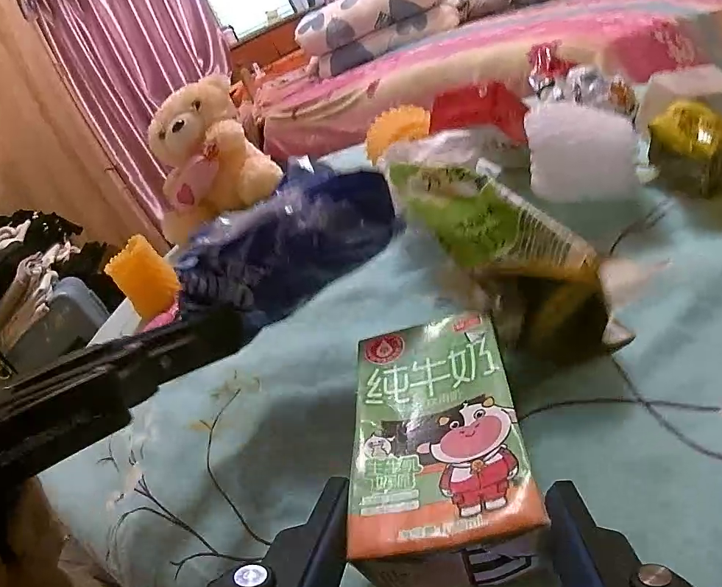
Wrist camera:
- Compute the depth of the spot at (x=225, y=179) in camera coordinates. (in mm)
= 516
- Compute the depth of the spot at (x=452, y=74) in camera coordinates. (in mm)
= 832
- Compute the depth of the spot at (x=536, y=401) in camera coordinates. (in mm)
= 139
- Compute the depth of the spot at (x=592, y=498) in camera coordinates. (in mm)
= 104
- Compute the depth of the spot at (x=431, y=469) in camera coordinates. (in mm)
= 98
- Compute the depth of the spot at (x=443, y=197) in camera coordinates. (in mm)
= 144
